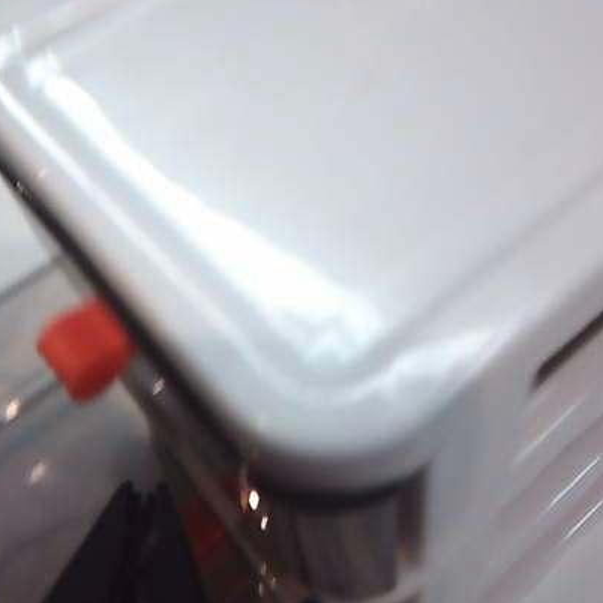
**The drawer @ (321, 189): left or right of the hand? Tell me briefly.**
Right, judging by the image.

**Tell me the along-axis distance from the gripper's tips to the drawer @ (321, 189). [metres] Tell me briefly.**
0.035 m.

**In the wrist cam view, is the drawer @ (321, 189) up or down from where the gripper points, and by how much, in metres? Answer in a sentence.**
Go 0.033 m up.

